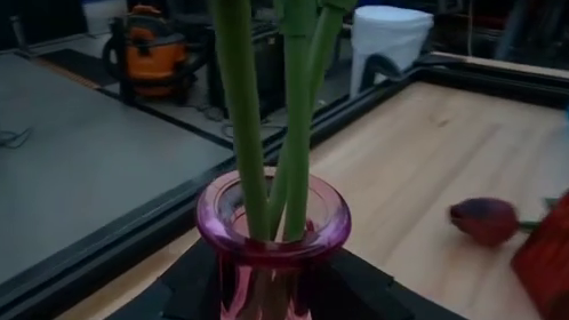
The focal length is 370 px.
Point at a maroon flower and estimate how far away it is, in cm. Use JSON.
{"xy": [482, 217], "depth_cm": 25.6}
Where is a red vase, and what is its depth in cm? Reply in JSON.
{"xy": [557, 257], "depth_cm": 21.0}
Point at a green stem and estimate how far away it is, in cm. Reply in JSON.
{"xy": [229, 7], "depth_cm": 6.0}
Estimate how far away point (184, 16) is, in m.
3.275
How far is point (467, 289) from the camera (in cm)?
23.7
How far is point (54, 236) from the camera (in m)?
1.480
